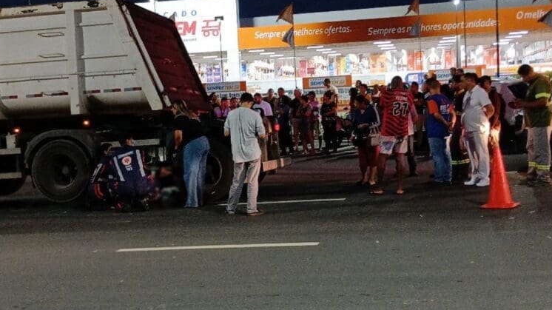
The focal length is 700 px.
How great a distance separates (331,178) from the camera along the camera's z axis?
13560mm

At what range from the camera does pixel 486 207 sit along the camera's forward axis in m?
9.08

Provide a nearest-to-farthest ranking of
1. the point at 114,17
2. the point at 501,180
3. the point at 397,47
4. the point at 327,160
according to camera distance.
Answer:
the point at 501,180
the point at 114,17
the point at 327,160
the point at 397,47

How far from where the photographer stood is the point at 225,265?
6721 millimetres

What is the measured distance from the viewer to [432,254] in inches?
269

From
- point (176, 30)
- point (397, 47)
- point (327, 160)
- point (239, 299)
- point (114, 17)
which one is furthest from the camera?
point (397, 47)

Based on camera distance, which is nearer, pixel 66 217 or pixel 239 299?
pixel 239 299

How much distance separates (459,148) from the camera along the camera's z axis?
12.0 meters

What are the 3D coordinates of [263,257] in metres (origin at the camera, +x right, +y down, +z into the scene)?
(-0.13, 1.03, 6.98)

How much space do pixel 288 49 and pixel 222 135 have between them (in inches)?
1062

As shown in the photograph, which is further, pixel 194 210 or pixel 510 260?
pixel 194 210

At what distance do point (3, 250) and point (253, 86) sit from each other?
2918 centimetres

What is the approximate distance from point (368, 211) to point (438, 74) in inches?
754

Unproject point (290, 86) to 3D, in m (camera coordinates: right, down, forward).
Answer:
(0.76, -3.59, 36.79)

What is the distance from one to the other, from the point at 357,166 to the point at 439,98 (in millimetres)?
4390

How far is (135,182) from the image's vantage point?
10354 mm

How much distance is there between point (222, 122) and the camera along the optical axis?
11.2 metres

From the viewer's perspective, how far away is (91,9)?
35.4ft

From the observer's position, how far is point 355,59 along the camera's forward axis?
39.5 m

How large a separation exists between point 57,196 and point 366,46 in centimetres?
2866

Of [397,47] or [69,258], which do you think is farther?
[397,47]

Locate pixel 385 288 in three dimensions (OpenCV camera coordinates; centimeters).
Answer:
(89, 109, 572)

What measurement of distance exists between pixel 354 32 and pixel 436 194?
25.0m
